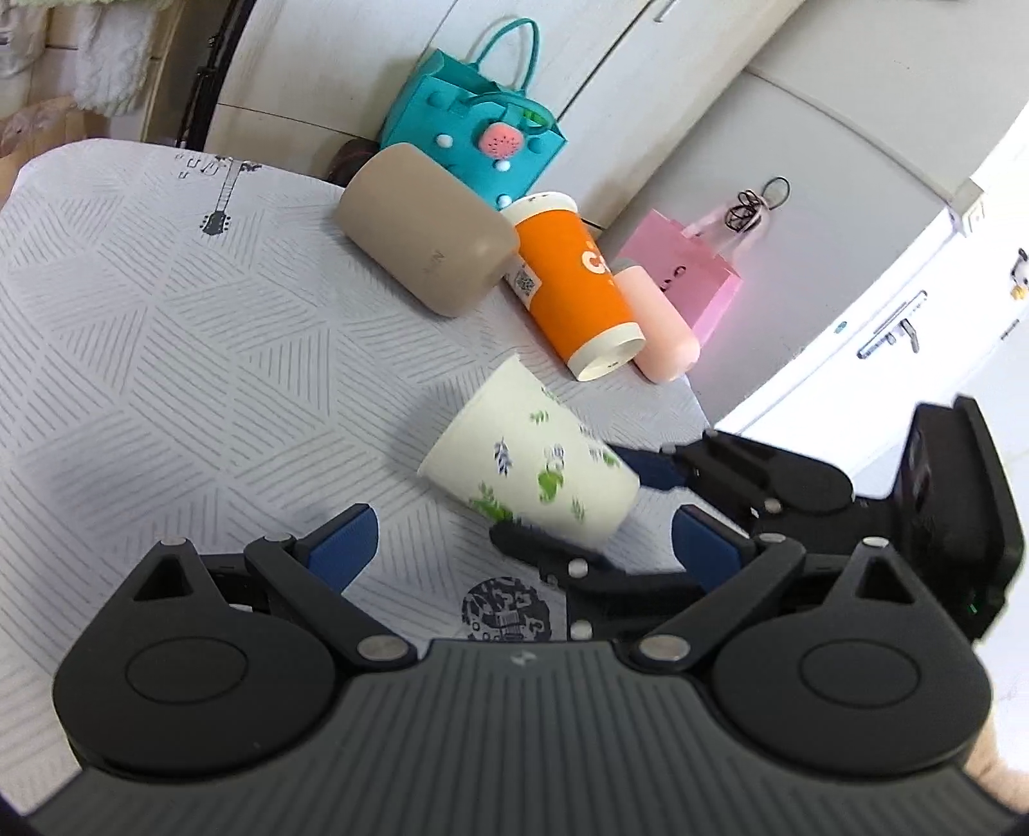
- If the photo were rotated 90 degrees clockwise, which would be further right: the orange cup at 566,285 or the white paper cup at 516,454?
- the orange cup
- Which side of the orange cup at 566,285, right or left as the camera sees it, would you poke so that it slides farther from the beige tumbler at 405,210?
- left
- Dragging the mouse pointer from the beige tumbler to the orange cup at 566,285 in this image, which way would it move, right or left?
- right
